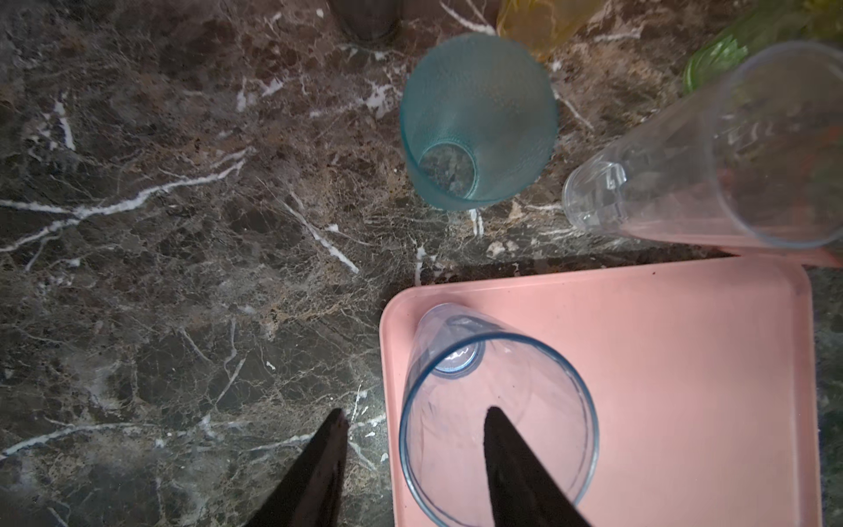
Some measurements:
Does the tall bluish translucent tumbler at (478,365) have to shift right to be in line with the gripper, which stays put?
nope
If the salmon-pink tray at (686,341) stays perfectly still, does the gripper have to move to the right to line up with it?
yep
Determine whether a 230 millimetres forward translation of the gripper moves the fingertips beyond the point level with the salmon-pink tray at (686,341).
yep
